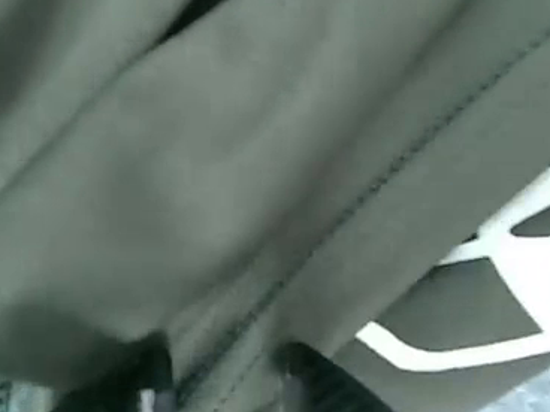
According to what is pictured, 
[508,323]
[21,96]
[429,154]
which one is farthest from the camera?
[508,323]

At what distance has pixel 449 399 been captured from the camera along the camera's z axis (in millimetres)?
158

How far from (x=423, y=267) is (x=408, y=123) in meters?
0.030

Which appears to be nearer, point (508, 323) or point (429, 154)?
point (429, 154)

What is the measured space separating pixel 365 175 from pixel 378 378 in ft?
0.150

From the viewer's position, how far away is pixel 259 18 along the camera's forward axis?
0.116 metres

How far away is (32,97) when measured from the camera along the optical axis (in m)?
0.114

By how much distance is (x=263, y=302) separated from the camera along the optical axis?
0.447 feet

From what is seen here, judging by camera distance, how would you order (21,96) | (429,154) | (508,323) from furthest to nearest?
(508,323) → (429,154) → (21,96)

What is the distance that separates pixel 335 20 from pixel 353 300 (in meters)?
0.055

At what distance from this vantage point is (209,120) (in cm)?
11.9

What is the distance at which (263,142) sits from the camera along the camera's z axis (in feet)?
0.402

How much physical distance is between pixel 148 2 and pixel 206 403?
0.265ft

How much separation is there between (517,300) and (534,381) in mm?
38

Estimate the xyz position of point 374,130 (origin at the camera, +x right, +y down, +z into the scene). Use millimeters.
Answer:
(19, -14, 133)

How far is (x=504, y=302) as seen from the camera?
157 millimetres

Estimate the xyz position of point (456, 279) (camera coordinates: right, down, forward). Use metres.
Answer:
(0.040, 0.016, 0.151)

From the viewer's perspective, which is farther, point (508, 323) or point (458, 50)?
point (508, 323)

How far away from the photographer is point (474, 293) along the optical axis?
0.505ft

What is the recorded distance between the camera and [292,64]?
4.71 inches

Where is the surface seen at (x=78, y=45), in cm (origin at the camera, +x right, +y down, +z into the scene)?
(-3.2, -2.6, 11.1)
